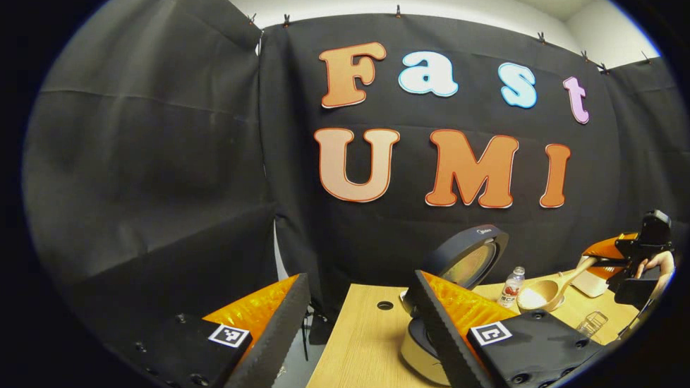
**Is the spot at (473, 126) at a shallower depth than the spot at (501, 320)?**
No

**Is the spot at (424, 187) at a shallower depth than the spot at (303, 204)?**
Yes

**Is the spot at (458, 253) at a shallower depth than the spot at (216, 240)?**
Yes

